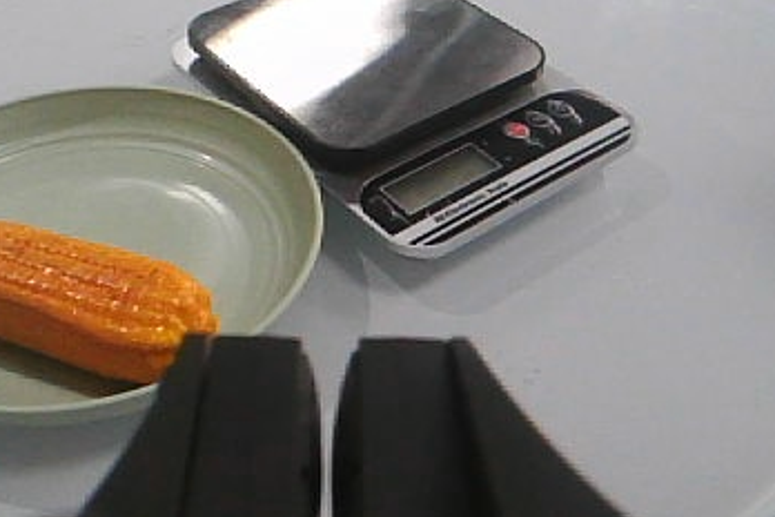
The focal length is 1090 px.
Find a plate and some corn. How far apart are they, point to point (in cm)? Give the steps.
Plate: at (172, 174), depth ≈ 50.4 cm
Corn: at (108, 308), depth ≈ 38.8 cm
Difference across the image ≈ 4.6 cm
Depth difference = 50.4 − 38.8 = 11.6 cm
Distance = √(difference across the image² + depth difference²) = √(4.6² + 11.6²) = 12.5 cm
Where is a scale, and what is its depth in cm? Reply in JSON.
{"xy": [428, 116], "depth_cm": 49.0}
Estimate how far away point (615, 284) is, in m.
0.457
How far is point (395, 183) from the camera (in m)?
0.472
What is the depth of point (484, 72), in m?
0.517
